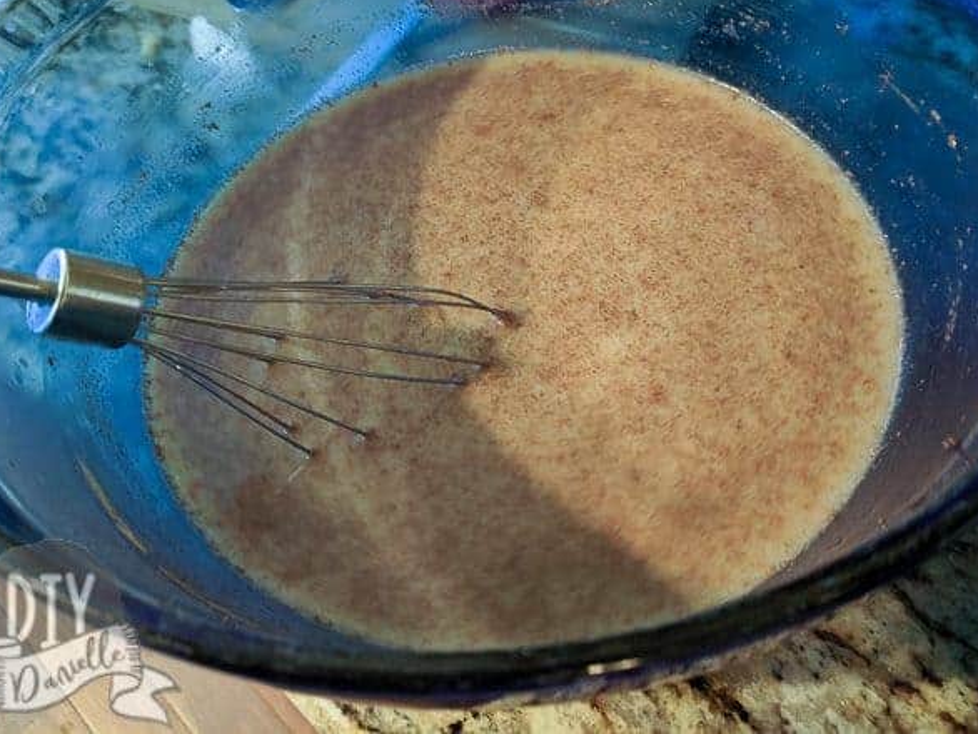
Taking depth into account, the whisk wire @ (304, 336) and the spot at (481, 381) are 5.1 cm apart.
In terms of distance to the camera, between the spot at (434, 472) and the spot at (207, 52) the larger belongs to the spot at (207, 52).
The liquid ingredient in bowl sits 38.3 cm from the camera.
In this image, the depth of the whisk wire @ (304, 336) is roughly 35.3 cm.
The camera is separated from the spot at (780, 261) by 40.5 cm.
